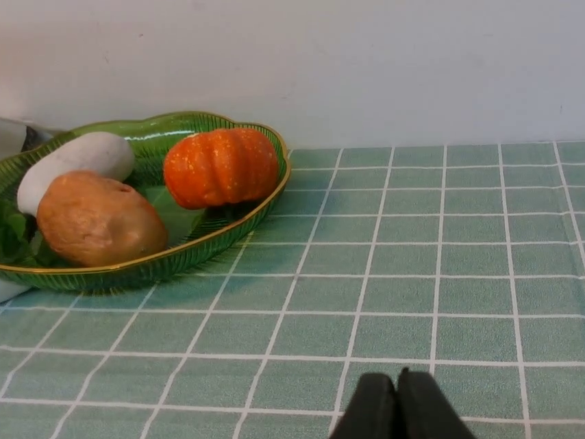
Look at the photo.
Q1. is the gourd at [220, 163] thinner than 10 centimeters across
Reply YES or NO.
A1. YES.

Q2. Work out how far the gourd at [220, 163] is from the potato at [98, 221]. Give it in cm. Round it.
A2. 9 centimeters.

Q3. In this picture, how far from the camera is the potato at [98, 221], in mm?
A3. 412 millimeters.

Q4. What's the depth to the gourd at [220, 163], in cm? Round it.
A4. 45 centimeters.

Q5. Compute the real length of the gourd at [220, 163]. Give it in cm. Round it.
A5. 9 centimeters.

